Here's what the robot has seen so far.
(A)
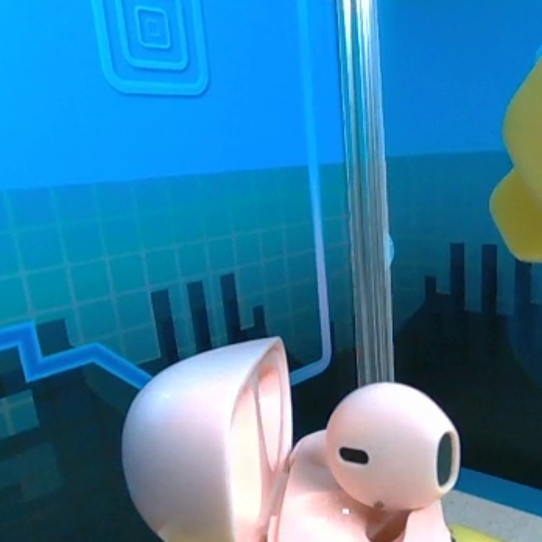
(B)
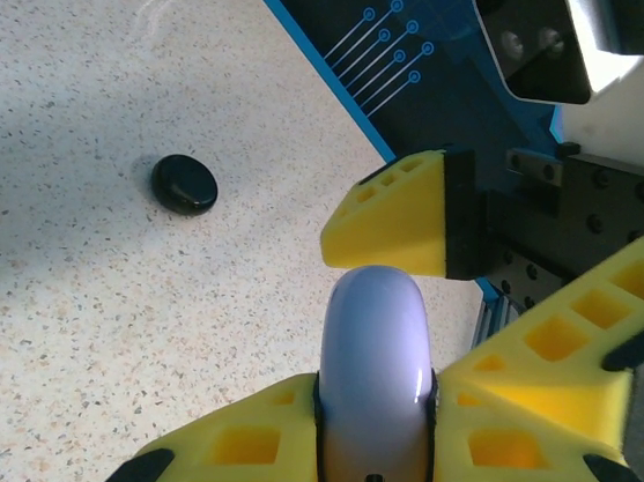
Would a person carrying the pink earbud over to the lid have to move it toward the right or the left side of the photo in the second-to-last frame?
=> left
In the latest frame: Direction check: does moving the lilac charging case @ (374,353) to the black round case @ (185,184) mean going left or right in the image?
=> left
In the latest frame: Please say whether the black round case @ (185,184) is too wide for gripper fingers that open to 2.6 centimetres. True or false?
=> true
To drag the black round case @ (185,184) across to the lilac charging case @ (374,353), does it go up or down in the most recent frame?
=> down
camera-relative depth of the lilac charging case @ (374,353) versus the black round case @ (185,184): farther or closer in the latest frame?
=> closer
